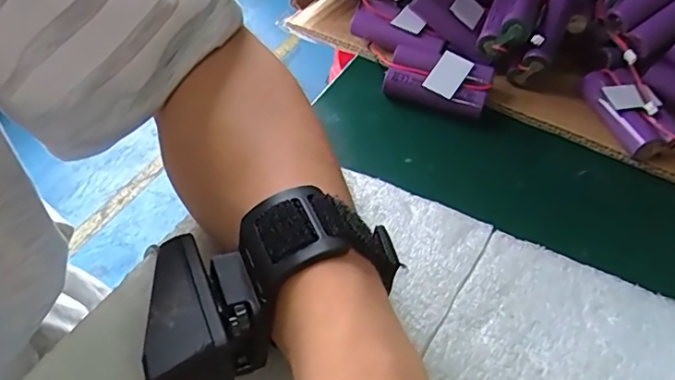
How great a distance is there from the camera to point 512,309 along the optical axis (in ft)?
0.769

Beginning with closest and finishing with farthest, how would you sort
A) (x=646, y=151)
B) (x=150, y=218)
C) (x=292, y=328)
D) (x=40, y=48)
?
(x=292, y=328) < (x=40, y=48) < (x=646, y=151) < (x=150, y=218)

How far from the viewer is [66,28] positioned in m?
0.215

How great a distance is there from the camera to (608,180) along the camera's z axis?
0.329m

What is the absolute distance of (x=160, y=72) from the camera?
0.832 feet

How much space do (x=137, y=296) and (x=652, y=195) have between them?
0.959ft

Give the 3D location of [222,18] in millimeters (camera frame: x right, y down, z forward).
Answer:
(-55, -82, 258)

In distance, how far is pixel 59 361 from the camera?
0.219 metres

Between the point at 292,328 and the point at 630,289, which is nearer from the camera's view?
the point at 292,328

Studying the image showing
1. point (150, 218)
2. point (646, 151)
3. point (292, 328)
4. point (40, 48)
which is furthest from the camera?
point (150, 218)

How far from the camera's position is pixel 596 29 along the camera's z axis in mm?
337

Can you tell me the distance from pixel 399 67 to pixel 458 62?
0.123 feet

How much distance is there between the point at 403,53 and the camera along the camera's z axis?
35.3 centimetres

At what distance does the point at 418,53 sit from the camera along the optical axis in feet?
1.148

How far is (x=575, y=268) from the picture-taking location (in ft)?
0.824

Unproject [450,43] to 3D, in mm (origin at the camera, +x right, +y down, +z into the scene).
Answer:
(74, -96, 348)

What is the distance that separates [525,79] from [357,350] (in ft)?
0.828

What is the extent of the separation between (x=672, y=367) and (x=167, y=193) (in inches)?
46.31

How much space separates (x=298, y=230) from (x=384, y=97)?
0.619 feet

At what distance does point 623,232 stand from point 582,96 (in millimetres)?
93

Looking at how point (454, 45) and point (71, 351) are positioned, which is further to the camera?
point (454, 45)

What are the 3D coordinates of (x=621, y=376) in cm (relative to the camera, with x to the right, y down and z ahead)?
(11.7, 7.7, 21.3)

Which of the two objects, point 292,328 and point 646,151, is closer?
point 292,328
